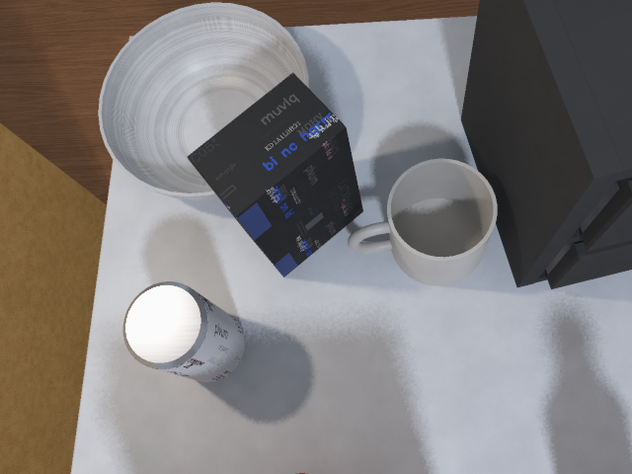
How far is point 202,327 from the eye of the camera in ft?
1.564

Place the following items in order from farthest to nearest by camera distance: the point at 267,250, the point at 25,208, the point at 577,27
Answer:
the point at 25,208, the point at 267,250, the point at 577,27

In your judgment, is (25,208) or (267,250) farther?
(25,208)

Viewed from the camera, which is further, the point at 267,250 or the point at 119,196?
the point at 119,196

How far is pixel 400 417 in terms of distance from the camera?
0.554 meters

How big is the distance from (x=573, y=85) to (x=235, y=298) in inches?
14.26

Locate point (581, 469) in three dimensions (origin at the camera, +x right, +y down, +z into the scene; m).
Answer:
(0.214, 0.188, 0.523)

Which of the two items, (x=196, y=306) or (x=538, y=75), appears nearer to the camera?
(x=538, y=75)

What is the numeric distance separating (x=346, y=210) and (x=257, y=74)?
0.184m

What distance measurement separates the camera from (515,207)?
19.88 inches

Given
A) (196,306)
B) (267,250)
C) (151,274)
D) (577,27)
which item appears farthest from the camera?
(151,274)

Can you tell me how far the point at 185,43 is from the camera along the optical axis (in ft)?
2.141

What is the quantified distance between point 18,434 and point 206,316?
0.674 metres

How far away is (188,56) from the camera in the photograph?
2.166 ft

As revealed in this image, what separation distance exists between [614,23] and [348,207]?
274mm

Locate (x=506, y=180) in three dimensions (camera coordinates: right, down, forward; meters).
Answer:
(0.151, -0.045, 0.513)

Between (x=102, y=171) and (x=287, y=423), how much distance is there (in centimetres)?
105.2

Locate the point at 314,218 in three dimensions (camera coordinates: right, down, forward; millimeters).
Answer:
(-1, -15, 541)

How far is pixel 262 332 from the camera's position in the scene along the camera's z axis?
59.3 cm

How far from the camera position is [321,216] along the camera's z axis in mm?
548

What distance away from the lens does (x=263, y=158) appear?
448 mm

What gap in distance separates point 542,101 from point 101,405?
45.7 cm

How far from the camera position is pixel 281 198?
0.467m
